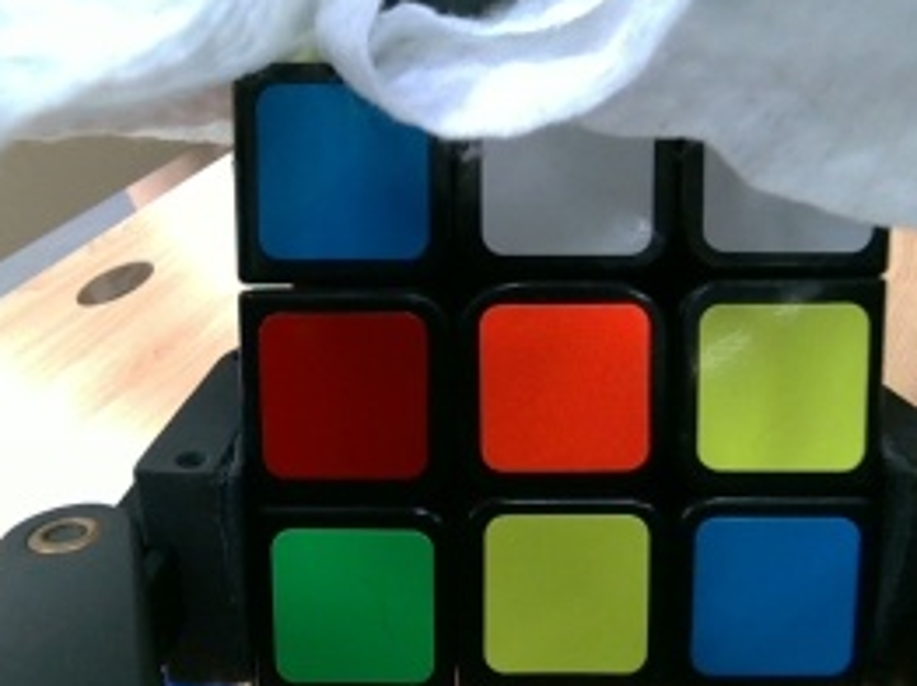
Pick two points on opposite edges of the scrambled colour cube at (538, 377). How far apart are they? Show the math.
True size: about 6.2 cm
Edges: (243, 377), (880, 377)
Apparent size = 880 - 243 = 637 px
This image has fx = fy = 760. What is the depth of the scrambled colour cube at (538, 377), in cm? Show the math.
Depth = focal length * true size / apparent size = 760 * 6.2 / 637 = 7.4 cm
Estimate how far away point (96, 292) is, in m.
0.463
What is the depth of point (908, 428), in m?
0.082
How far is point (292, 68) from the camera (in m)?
0.070
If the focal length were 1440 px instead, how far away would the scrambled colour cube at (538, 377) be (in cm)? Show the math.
Depth = focal length * true size / apparent size = 1440 * 6.2 / 637 = 14.0 cm
